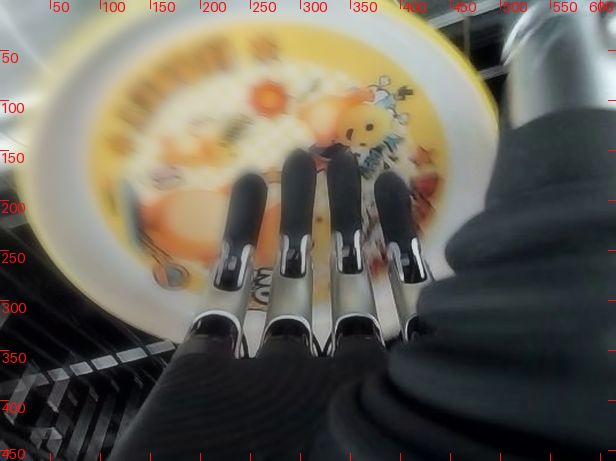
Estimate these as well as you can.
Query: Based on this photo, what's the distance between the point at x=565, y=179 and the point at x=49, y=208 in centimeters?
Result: The estimated distance from the point at x=49, y=208 to the point at x=565, y=179 is 20.3 cm.
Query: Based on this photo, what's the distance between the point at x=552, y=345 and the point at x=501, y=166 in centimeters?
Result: distance from the point at x=552, y=345 to the point at x=501, y=166 is roughly 3.9 cm
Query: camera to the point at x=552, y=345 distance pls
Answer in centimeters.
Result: The distance between the lens and the point at x=552, y=345 is 4.6 cm.
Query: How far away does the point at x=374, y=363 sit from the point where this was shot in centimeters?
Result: The distance from the camera to the point at x=374, y=363 is 8.3 cm.
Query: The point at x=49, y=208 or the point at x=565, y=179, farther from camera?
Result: Of the pair the point at x=49, y=208 and the point at x=565, y=179, the one farther out is the point at x=49, y=208.
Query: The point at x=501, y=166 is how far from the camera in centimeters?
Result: From where the picture was taken, the point at x=501, y=166 is about 7.2 cm away.
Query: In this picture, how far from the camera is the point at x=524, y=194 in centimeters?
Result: The depth of the point at x=524, y=194 is 6.2 cm.
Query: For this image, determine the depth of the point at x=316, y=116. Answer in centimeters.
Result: The distance between the lens and the point at x=316, y=116 is 18.3 cm.
